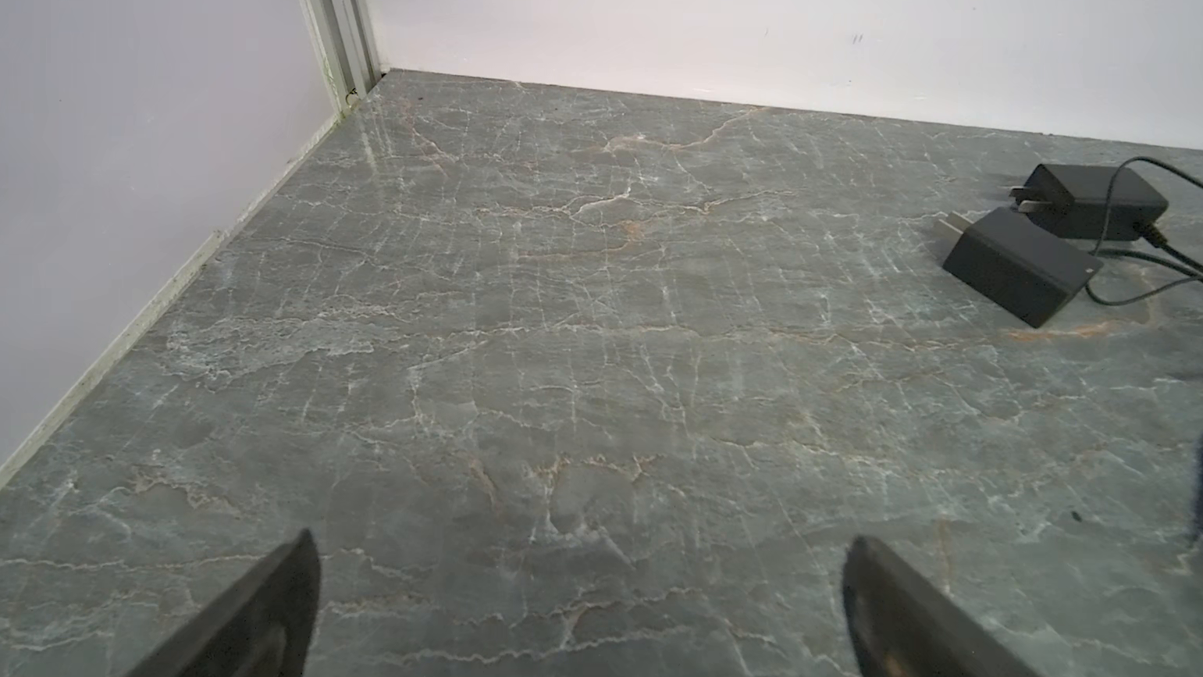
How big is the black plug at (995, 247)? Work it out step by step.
Actual size ~ 7.8 cm
Edge pixels: (948, 217), (1072, 297)
Apparent size = sqrt((1072 - 948)**2 + (297 - 217)**2) = 148 px
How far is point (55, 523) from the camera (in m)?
0.191
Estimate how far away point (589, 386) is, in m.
0.231
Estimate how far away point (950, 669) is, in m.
0.068
